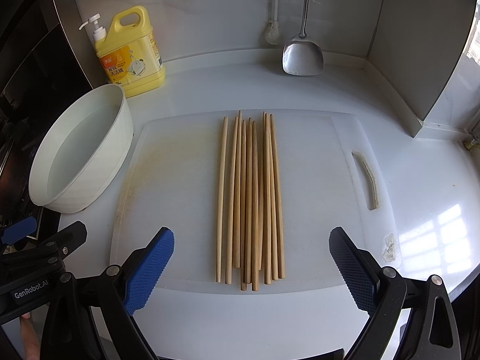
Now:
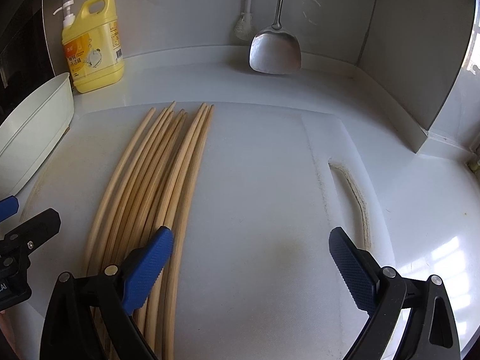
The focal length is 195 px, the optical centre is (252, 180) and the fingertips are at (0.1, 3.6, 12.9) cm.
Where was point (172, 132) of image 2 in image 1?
[251, 138]
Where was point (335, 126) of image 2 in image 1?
[354, 123]
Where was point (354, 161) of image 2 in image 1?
[367, 149]
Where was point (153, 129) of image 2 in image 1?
[236, 136]
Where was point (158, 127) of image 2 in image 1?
[239, 134]
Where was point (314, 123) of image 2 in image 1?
[340, 122]
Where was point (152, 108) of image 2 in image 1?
[224, 117]
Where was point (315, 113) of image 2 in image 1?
[340, 114]
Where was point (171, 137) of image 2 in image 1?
[253, 142]
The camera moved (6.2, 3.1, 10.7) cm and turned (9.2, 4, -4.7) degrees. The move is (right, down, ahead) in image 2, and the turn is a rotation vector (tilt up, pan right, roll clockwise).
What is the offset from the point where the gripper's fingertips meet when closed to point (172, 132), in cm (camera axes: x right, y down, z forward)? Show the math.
Same point in image 1: (251, 138)
Lens distortion: too large to triangulate
Depth by eye: about 17.9 cm
Right of the camera: about -8.0 cm
Down from the camera: about -4.7 cm
From the fingertips = (right, down, depth) - fingertips = (-8.0, -4.7, 17.9) - (0.1, 3.6, 12.9) = (-8.1, -8.3, 5.0) cm
Between the fingers? no
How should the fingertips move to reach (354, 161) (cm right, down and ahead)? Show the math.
Same point in image 1: (367, 149)
Lens distortion: too large to triangulate
Depth by eye: about 18.5 cm
Right of the camera: about 10.8 cm
Down from the camera: about -2.0 cm
From the fingertips = (right, down, depth) - fingertips = (10.8, -2.0, 18.5) - (0.1, 3.6, 12.9) = (10.7, -5.6, 5.6) cm
Between the fingers? no
